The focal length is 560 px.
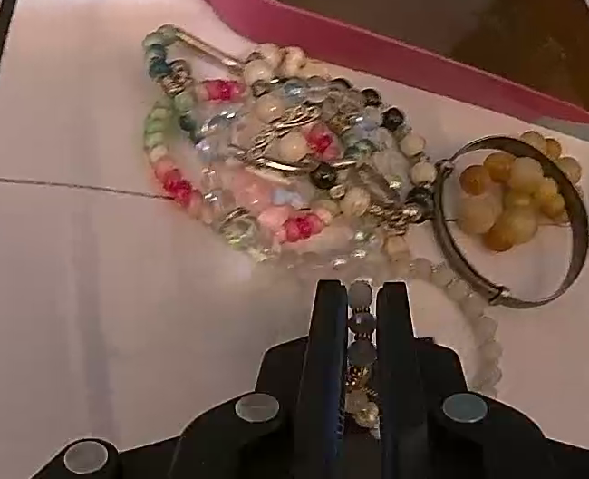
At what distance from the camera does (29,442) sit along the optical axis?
9.7cm

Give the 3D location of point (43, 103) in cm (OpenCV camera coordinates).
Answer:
(-6.4, -3.2, 12.8)

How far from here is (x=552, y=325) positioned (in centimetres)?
17.6

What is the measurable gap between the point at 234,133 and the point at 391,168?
0.169 feet

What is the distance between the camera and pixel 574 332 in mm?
179

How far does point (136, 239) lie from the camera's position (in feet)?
0.414

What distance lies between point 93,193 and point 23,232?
20 millimetres

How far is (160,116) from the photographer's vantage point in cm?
14.0

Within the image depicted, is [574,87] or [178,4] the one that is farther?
[574,87]

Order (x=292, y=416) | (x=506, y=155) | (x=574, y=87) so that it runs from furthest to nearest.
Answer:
1. (x=574, y=87)
2. (x=506, y=155)
3. (x=292, y=416)

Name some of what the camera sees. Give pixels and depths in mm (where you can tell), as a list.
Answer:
- metal bangle (506, 227)
- pale bead strand (479, 337)
- pink-and-orange tray (258, 5): 154 mm

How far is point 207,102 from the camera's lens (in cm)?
14.5

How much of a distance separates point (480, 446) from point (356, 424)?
5.8cm

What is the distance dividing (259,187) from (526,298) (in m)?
0.098

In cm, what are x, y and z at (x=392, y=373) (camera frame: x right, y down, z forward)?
(1.5, 2.2, 8.7)

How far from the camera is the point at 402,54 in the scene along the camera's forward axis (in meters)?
0.177

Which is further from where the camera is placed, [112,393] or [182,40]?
[182,40]

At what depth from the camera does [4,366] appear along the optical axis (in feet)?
0.332
